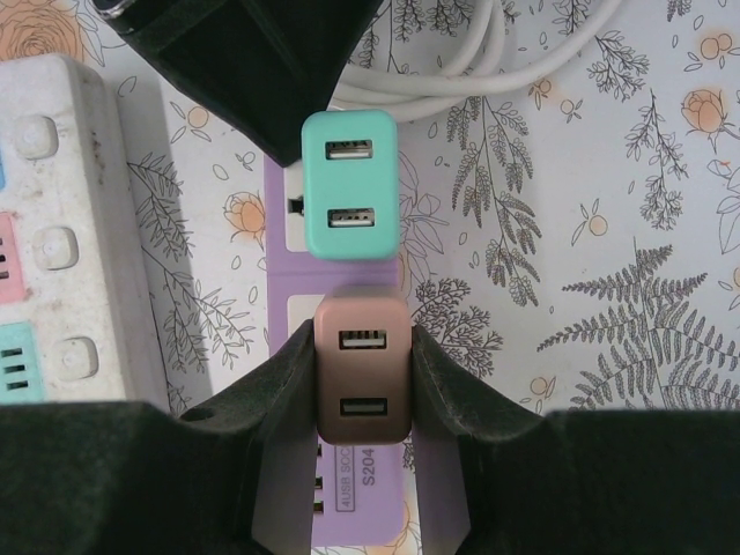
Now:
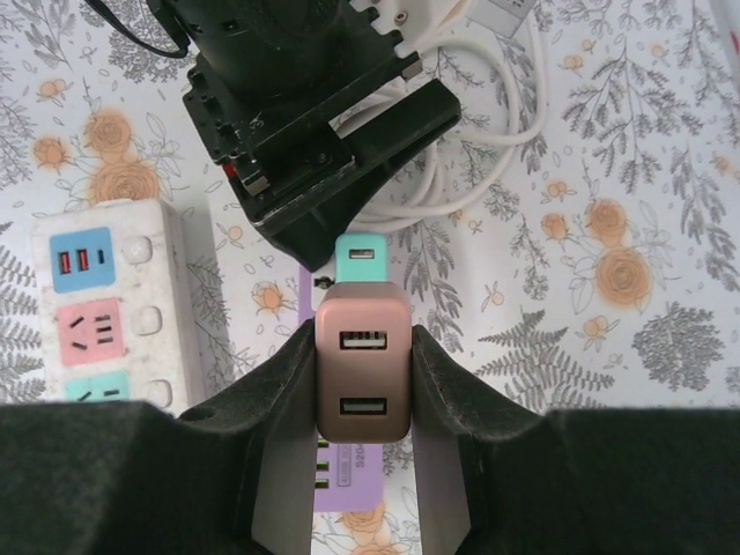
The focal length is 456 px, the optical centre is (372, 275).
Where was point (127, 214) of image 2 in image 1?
[15, 79]
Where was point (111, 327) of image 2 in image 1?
[5, 257]
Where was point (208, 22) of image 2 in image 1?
moved
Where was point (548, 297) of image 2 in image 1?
[680, 226]
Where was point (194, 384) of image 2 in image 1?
[135, 342]
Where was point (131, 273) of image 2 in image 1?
[28, 174]
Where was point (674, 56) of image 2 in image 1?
out of view
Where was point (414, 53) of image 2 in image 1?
out of view
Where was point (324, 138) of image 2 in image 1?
moved
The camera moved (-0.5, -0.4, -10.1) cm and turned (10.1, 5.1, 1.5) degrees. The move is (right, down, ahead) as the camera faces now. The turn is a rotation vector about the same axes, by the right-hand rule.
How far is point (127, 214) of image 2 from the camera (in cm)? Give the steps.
Same point in image 1: (15, 79)
Lens distortion: small
With the camera's turn undone = (15, 79) rotated by (-10.1, -5.1, -1.5) degrees = (-36, 167)
Disparity in x = -36 - 127 = -163 px
Pixels from centre = -36 - 372 = -408 px
Depth = (focal length * move right - pixels from centre * move ahead) / disparity = (456 * (-0.5) - (-408) * (-10.1)) / (-163) = (-228 - 4120.8) / (-163) = -4348.8 / (-163) = 26.7 cm
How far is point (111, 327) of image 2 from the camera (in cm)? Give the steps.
Same point in image 1: (5, 257)
Lens distortion: small
With the camera's turn undone = (5, 257) rotated by (-10.1, -5.1, -1.5) degrees = (-71, 351)
Disparity in x = -71 - 111 = -182 px
Pixels from centre = -71 - 372 = -443 px
Depth = (focal length * move right - pixels from centre * move ahead) / disparity = (456 * (-0.5) - (-443) * (-10.1)) / (-182) = (-228 - 4474.3) / (-182) = -4702.3 / (-182) = 25.8 cm
